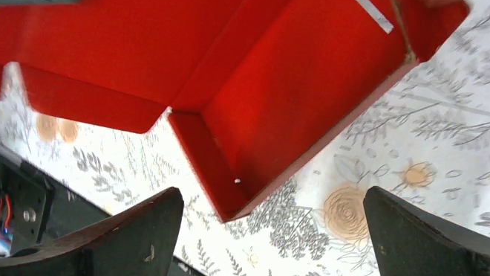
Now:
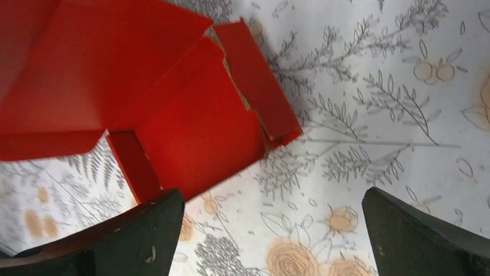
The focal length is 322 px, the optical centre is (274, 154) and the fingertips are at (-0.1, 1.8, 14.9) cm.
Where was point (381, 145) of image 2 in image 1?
[479, 113]
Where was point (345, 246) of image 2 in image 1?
[414, 200]
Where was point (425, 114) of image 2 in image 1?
out of view
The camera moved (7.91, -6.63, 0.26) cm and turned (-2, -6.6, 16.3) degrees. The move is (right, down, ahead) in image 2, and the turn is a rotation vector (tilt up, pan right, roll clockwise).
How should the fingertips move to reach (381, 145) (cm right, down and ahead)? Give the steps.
Match in image 1: (479, 113)
Lens distortion: small
Without the rotation = (479, 113) rotated by (2, 6.6, -16.3) degrees = (513, 31)
Parallax in x = 513 − 381 = 132 px
Pixels from centre = 513 − 274 = 239 px
Depth = (focal length × move right − pixels from centre × move ahead) / parallax = (322 × 7.91 − 239 × 0.26) / 132 = (2547.02 − 62.14) / 132 = 2484.88 / 132 = 18.8 cm
Right of the camera = (x − centre x) × depth / focal length = (381 − 274) × 18.8 / 322 = 6.2 cm
Down from the camera = (y − centre y) × depth / focal length = (145 − 154) × 18.8 / 322 = -0.5 cm
From the fingertips = (right, down, depth) − fingertips = (6.2, -0.5, 18.8) − (-0.1, 1.8, 14.9) = (6.3, -2.3, 3.9) cm
Between the fingers? no
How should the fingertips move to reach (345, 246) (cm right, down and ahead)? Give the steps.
Match in image 1: (414, 200)
Lens distortion: small
Without the rotation = (414, 200) rotated by (2, 6.6, -16.3) degrees = (466, 142)
Parallax in x = 466 − 345 = 121 px
Pixels from centre = 466 − 274 = 192 px
Depth = (focal length × move right − pixels from centre × move ahead) / parallax = (322 × 7.91 − 192 × 0.26) / 121 = (2547.02 − 49.92) / 121 = 2497.1 / 121 = 20.6 cm
Right of the camera = (x − centre x) × depth / focal length = (345 − 274) × 20.6 / 322 = 4.5 cm
Down from the camera = (y − centre y) × depth / focal length = (246 − 154) × 20.6 / 322 = 5.9 cm
From the fingertips = (right, down, depth) − fingertips = (4.5, 5.9, 20.6) − (-0.1, 1.8, 14.9) = (4.6, 4.1, 5.7) cm
Between the fingers? no
